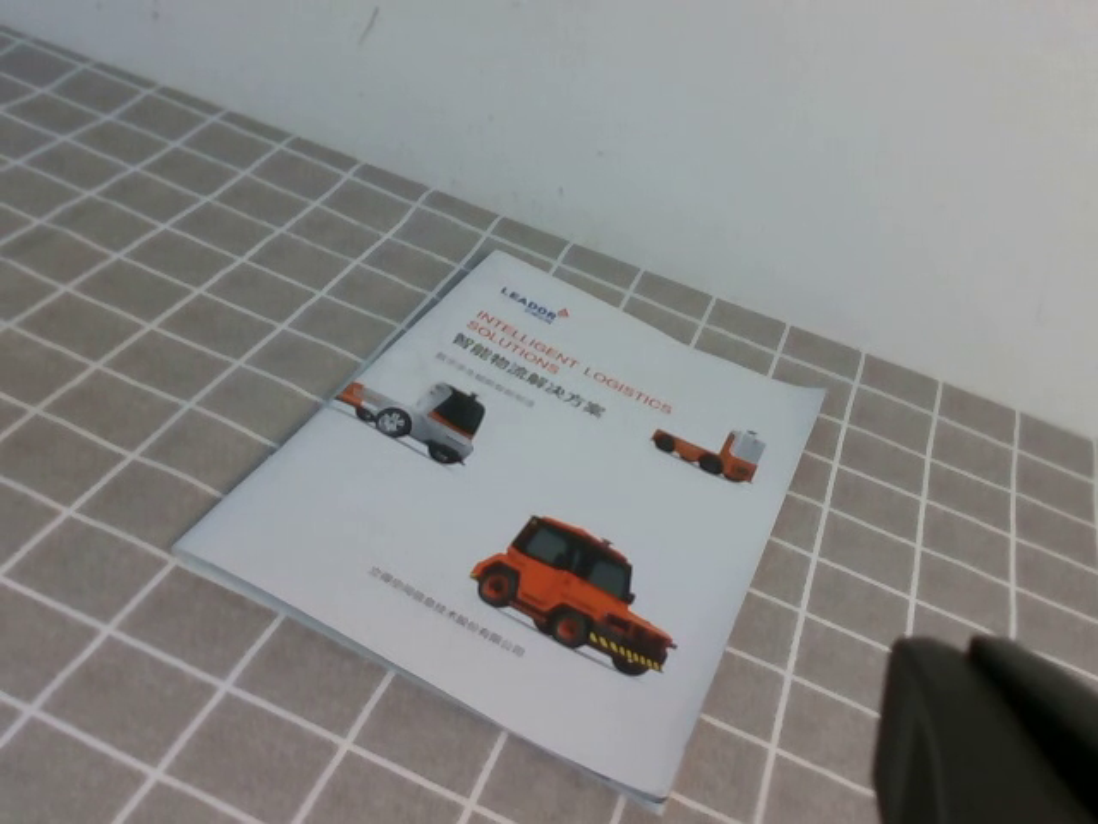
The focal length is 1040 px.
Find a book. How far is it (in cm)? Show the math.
Pixel: (517, 505)
Opposite edges: (338, 391), (742, 603)
Span in pixels = √((742 − 338)² + (603 − 391)²) = 456 px
Physical span ≈ 21.9 cm
Depth = focal length × physical span / span in pixels = 1040 × 21.9 / 456 = 49.9 cm
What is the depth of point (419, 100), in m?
0.659
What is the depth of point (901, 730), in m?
0.111
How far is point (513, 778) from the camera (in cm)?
38.1
